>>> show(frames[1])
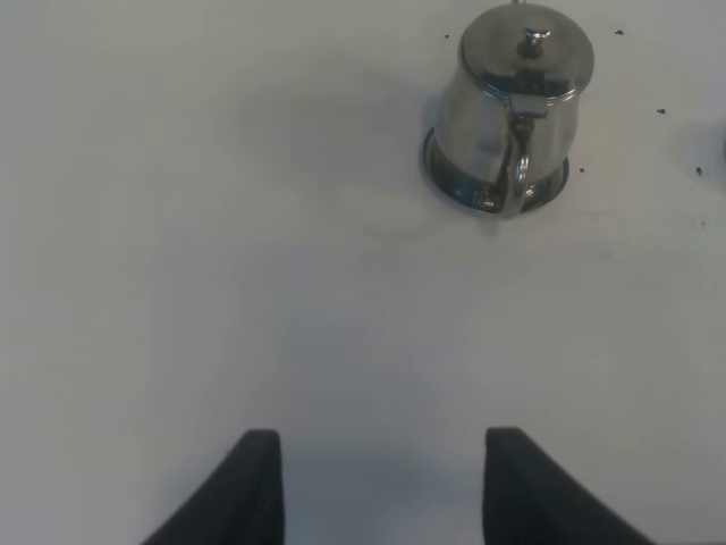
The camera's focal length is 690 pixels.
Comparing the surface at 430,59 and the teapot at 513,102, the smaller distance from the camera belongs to the teapot at 513,102.
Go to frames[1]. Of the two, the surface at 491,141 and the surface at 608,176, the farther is the surface at 608,176.
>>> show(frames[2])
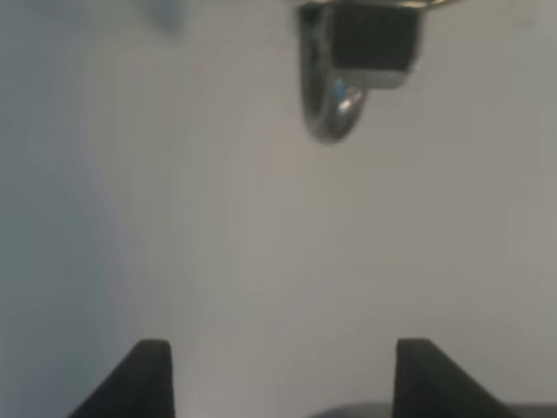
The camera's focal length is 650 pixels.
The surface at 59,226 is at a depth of 26 cm.
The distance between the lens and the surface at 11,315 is 27 cm.
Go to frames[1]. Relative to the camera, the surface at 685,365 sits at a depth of 37 cm.
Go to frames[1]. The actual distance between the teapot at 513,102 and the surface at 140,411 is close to 24 cm.
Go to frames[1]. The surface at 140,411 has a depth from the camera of 35 cm.
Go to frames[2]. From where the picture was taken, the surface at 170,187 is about 25 cm away.
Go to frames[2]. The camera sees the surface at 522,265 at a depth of 27 cm.
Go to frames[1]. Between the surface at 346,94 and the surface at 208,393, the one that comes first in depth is the surface at 208,393.
